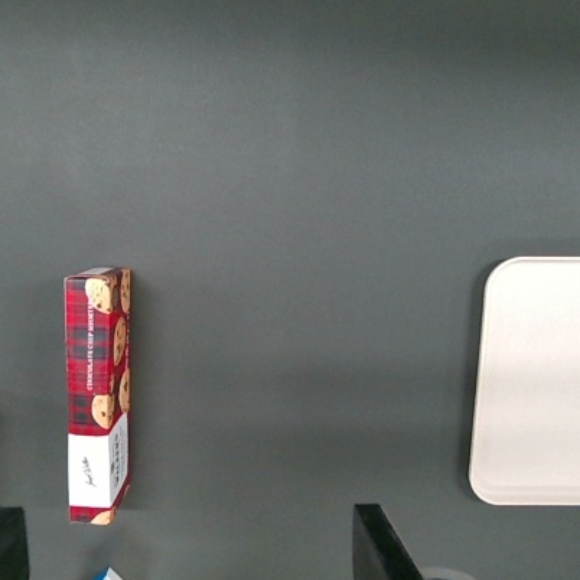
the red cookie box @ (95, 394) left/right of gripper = Left
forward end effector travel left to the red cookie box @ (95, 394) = 33 centimetres
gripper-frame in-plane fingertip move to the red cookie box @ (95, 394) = Left by 10 centimetres / down by 6 centimetres
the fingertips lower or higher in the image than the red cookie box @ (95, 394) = Lower
